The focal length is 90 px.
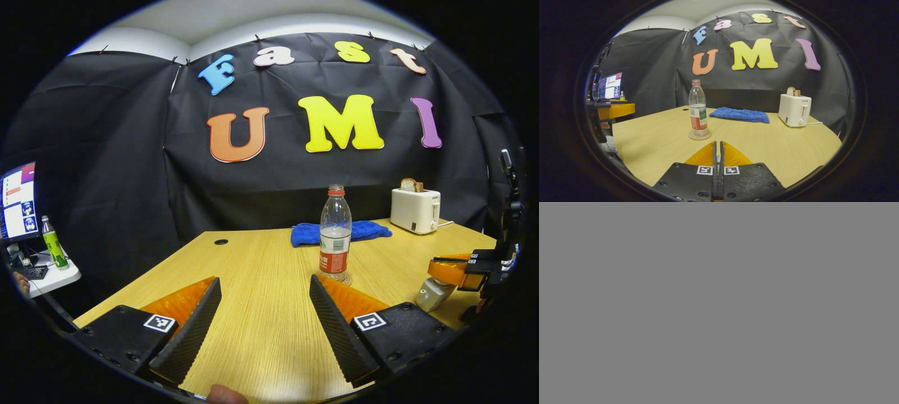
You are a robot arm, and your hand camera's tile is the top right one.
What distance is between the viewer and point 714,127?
0.40m

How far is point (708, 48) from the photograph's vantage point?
2.527 feet

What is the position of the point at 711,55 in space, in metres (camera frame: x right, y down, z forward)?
(-0.089, -0.546, 0.758)

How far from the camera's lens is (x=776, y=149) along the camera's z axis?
199mm

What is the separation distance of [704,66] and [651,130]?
2.521ft

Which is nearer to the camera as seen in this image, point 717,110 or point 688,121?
point 688,121

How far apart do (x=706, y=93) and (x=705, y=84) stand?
104mm

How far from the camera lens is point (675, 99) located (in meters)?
1.03

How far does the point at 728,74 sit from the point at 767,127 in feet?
1.78

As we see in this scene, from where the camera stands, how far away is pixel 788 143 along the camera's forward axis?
0.21 meters

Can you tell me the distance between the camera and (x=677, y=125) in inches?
15.99

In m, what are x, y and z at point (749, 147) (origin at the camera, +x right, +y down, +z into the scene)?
(0.089, 0.154, 0.233)

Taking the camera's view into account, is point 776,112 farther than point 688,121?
Yes

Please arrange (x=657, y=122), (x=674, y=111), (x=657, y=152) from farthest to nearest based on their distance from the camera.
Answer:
(x=674, y=111), (x=657, y=122), (x=657, y=152)

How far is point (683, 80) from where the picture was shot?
953mm

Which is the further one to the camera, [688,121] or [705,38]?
[705,38]

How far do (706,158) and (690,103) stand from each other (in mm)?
221

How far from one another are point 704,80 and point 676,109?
1.317ft

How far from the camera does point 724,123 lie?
449 mm

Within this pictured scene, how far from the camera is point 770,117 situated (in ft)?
1.63

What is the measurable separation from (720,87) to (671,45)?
101.1 cm

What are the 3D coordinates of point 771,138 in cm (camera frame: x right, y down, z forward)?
(18.7, 14.6, 27.0)

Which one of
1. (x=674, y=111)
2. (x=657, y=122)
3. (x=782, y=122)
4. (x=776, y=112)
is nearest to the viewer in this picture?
(x=782, y=122)
